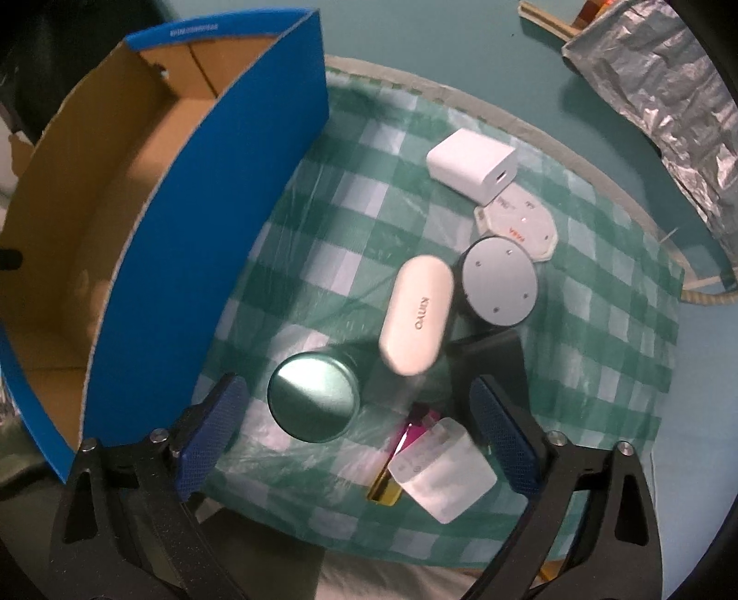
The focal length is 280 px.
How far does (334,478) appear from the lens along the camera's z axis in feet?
0.561

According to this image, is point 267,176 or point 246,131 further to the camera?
point 267,176

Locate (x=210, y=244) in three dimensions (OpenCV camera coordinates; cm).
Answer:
(-7.9, -2.9, 13.6)

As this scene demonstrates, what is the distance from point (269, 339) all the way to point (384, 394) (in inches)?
3.37

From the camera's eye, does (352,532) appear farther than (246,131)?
Yes

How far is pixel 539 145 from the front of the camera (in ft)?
1.828

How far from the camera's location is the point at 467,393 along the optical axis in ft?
0.491

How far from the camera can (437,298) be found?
163 millimetres

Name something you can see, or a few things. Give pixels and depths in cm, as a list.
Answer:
- white adapter [443,475]: 13.6 cm
- grey round disc [499,281]: 16.3 cm
- round green tin [313,397]: 11.7 cm
- white charger cube [469,163]: 16.2 cm
- black block [490,364]: 14.4 cm
- white oval case [418,313]: 16.2 cm

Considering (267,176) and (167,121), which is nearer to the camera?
(267,176)

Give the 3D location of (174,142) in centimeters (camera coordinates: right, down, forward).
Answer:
(-18.1, -15.5, 20.8)

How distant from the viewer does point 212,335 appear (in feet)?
0.596

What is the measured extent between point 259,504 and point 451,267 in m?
0.227

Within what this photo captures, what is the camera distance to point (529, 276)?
0.163 metres

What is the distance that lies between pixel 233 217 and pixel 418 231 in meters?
0.124

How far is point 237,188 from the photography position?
13.8 centimetres

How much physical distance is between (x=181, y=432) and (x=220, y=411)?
0.063 feet

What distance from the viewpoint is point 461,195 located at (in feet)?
0.657
